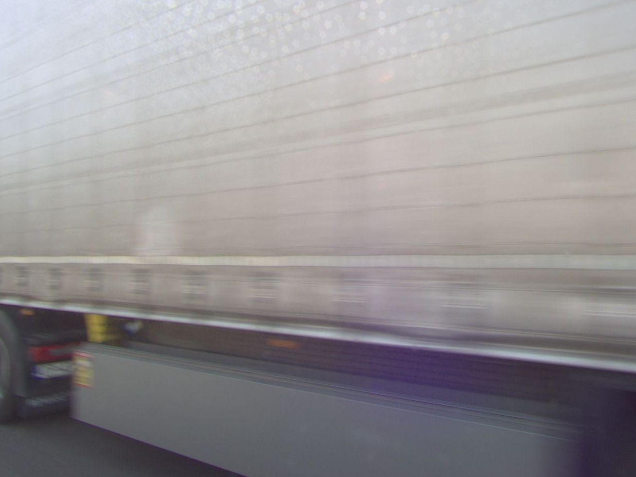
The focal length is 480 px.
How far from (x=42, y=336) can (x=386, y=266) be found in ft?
11.9

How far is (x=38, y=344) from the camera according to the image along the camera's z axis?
4.43 m

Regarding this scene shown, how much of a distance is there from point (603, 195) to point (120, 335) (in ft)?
12.4

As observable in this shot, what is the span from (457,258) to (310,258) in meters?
0.74

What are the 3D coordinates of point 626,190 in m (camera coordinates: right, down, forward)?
(1.06, -0.16, 1.54)

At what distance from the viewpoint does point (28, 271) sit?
13.8ft

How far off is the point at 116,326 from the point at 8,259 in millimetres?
1287

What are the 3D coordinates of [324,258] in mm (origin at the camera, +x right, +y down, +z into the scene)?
(36, 90, 2253)

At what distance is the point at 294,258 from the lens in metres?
2.42

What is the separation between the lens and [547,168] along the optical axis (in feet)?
5.70

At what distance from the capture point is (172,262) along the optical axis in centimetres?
306

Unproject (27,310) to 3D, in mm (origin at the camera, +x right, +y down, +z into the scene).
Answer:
(-2636, 645, 4741)

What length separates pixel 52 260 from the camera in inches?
159

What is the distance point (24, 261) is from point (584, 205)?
4.38m

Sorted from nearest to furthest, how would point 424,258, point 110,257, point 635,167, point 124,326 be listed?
point 635,167 → point 424,258 → point 110,257 → point 124,326

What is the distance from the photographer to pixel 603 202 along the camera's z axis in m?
1.59

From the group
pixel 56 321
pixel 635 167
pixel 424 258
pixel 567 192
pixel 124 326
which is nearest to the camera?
pixel 635 167

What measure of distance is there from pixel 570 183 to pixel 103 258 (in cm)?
308

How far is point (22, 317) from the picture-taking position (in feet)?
15.1

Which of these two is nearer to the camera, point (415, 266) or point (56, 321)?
point (415, 266)

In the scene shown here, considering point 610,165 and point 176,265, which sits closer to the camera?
point 610,165

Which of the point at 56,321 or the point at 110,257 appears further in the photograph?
the point at 56,321

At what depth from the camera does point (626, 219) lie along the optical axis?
1.54m
